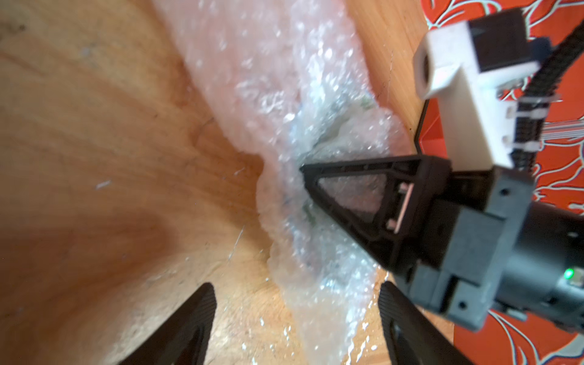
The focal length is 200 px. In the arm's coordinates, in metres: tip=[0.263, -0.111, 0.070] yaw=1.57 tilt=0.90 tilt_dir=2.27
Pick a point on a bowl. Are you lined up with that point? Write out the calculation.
Bowl: at (341, 119)
Spot straight below the gripper: (235, 264)
Offset right in the picture ≈ 0.051 m
Offset up in the picture ≈ 0.090 m
Picture right, in the arm's axes = (cos(yaw), sin(yaw)) = (cos(1.57), sin(1.57)) = (0.001, 1.000)
Picture up, in the arm's axes = (-sin(yaw), cos(yaw)) = (-1.000, 0.001)
Move = offset right × picture right + offset up × picture up = 0.051 × (0.001, 1.000) + 0.090 × (-1.000, 0.001) = (-0.090, 0.051) m
New position = tip + move = (0.263, -0.111) + (-0.090, 0.051) = (0.173, -0.060) m
Length of the move = √((-0.090)² + 0.051²) = 0.103 m
Lined up (within 0.02 m)? 0.103 ≥ 0.02, so no
